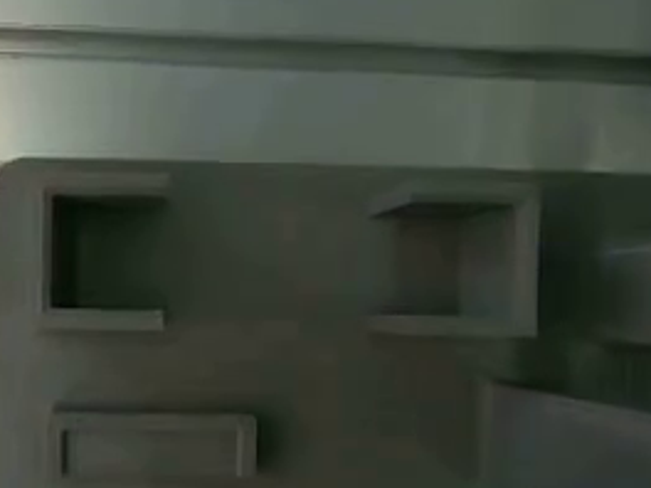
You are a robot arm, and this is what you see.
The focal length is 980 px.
(1) How far away from the viewer does the point at [548, 274] sit? No need to be exact. Don't use digits.
Solution: two hundred ninety-nine millimetres
(2) Identify the one closer to the camera: the point at [403, 11] or the point at [126, 464].
Solution: the point at [126, 464]
(3) What's the camera depth reading for the point at [393, 13]? No need to be exact. Don't use digits.
Solution: two hundred ninety-nine millimetres
(4) Find the depth of the point at [573, 366]. No need to be exact. Don't use digits.
Solution: two hundred ninety-nine millimetres
(5) How far does the point at [339, 146] lie from the point of view of this shot? No need to be exact. Don't use digits.
Solution: two hundred ninety-three millimetres
